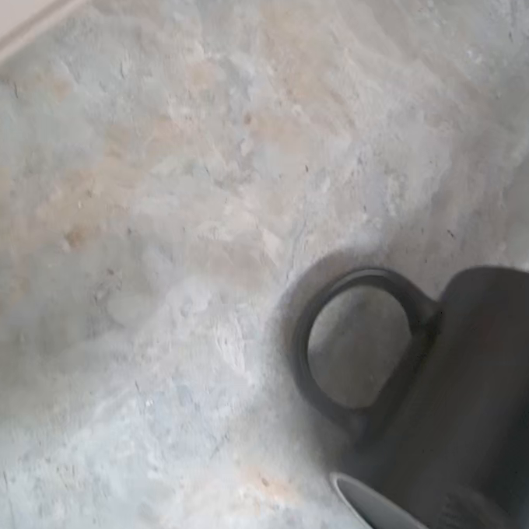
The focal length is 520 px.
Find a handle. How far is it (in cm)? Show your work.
Location: (387, 280)
Edges: (313, 405), (404, 277)
Span in the image = √((404 − 313)² + (405 − 277)²) = 157 px
True span ≈ 6.6 cm
Depth = focal length × true span / span in the image = 520 × 6.6 / 157 = 21.9 cm
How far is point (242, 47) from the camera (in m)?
0.242
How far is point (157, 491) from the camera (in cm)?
19.7
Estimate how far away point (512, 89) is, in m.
0.289
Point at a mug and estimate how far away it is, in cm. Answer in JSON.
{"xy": [506, 410], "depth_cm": 17.5}
